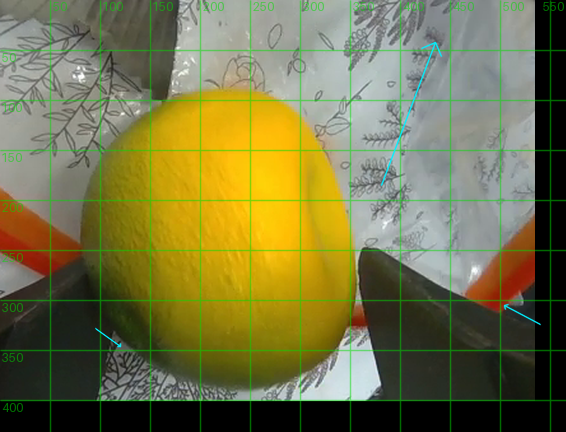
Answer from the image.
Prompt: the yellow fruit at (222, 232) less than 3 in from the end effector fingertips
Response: Yes.

